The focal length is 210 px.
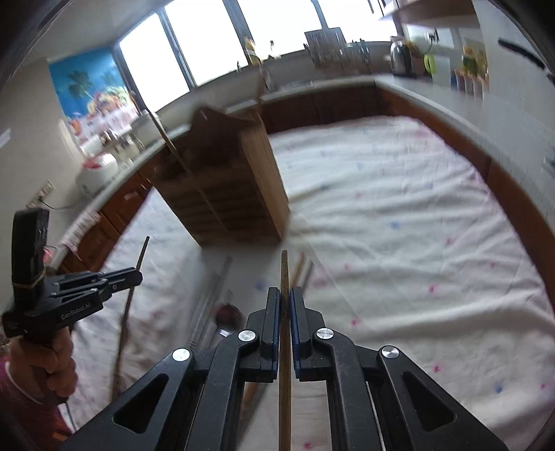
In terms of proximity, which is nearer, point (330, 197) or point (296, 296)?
point (296, 296)

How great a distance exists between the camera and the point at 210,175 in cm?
21.5

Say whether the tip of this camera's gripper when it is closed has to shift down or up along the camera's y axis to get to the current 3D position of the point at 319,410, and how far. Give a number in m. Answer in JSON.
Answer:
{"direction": "down", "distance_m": 0.101}

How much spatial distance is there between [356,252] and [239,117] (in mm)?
206

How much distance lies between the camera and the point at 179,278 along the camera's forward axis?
28.0 cm

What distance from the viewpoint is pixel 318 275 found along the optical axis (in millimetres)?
220

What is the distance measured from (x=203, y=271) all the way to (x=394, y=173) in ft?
1.07

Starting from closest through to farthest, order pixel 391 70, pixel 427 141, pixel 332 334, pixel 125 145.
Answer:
pixel 332 334, pixel 427 141, pixel 391 70, pixel 125 145

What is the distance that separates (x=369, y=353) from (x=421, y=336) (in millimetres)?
122

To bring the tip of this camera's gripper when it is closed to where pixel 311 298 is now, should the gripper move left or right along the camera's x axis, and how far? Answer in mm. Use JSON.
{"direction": "right", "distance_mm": 28}

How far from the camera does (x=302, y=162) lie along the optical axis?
40.2 cm

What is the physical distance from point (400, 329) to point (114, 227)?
1.25m

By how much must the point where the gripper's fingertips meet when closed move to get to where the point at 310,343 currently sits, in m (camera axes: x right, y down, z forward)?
(0.010, 0.003, -0.058)

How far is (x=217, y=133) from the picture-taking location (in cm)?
23.7

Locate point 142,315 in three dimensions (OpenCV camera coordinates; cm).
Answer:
(-20.4, 11.4, 24.9)

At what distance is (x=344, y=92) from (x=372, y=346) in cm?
120.5

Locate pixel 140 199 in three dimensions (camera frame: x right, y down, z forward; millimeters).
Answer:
(-859, -231, 1077)

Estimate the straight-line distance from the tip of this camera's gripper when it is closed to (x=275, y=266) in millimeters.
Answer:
118

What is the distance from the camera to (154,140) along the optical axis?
4.708 feet

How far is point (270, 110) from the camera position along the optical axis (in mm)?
1070

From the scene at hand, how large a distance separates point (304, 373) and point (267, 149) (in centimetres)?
23.1

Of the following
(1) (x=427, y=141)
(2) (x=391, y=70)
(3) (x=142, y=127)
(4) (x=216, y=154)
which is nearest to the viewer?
(4) (x=216, y=154)

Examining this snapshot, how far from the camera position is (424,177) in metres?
0.27

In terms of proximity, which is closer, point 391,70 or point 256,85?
point 391,70

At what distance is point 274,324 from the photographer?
0.268 feet

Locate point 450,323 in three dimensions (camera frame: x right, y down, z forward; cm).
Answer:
(14.8, 7.6, 13.3)
